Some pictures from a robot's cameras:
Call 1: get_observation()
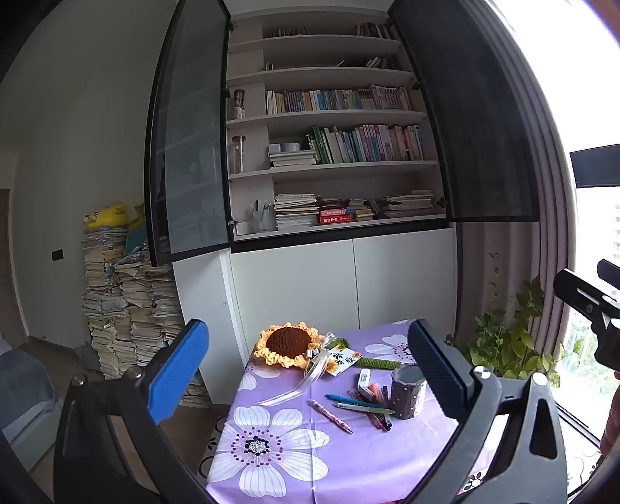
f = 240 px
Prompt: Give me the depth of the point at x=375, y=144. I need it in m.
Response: 1.090

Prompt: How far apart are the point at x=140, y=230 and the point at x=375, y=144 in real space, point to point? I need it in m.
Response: 1.367

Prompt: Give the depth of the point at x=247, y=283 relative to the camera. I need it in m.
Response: 0.971

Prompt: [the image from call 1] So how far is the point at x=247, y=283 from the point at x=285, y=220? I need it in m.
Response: 0.312

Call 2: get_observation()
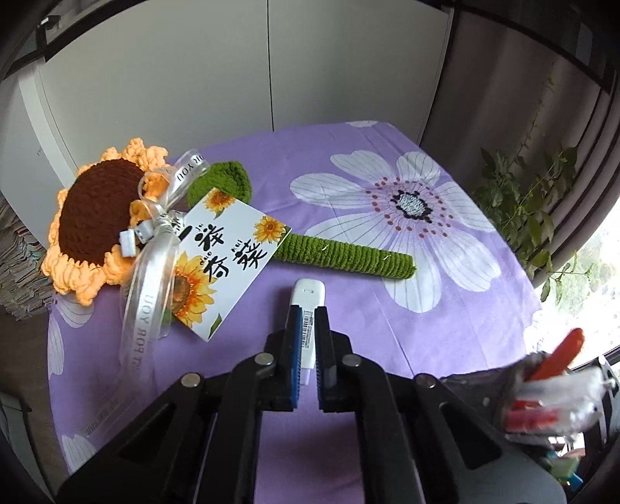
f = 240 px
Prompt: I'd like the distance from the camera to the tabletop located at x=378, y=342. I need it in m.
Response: 0.169

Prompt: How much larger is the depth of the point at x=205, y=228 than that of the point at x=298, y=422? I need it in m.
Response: 0.049

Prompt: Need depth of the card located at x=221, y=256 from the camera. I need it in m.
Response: 0.173

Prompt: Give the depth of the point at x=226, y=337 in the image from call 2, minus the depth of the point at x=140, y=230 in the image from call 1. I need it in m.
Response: -0.933

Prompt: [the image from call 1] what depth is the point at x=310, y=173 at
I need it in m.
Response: 1.067

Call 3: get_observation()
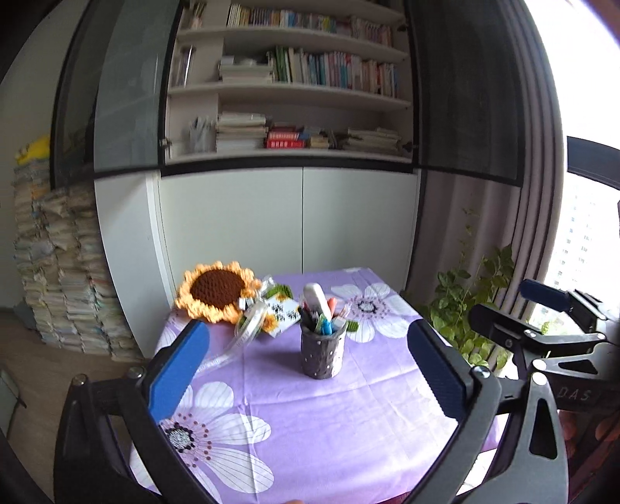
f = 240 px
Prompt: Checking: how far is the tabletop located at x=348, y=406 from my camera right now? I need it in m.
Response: 0.300

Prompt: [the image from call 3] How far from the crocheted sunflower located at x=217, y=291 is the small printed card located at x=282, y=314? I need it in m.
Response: 0.150

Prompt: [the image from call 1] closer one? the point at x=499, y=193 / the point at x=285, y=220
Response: point at x=499, y=193

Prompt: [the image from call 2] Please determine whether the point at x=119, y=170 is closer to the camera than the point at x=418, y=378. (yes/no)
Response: No

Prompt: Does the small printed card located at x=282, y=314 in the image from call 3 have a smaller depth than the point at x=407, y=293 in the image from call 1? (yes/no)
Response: Yes

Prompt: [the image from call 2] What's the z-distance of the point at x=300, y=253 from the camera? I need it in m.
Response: 0.188

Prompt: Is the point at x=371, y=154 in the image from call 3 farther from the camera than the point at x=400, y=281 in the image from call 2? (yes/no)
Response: Yes

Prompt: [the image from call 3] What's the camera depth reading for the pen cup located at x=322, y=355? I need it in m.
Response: 0.332

